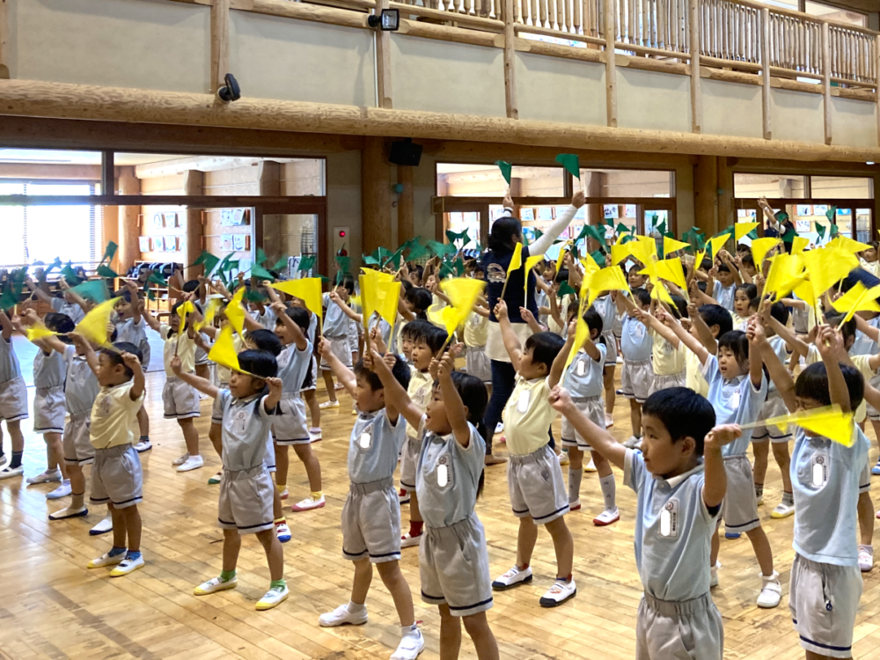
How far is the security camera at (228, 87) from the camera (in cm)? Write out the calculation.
Opposite edges: (228, 72), (228, 102)
Real size ≈ 25.8 cm
Size in pixels = 102 - 72 = 30 px
Focal length ≈ 870 px
Depth = focal length × real size / size in pixels = 870 × 25.8 / 30 = 748.2 cm
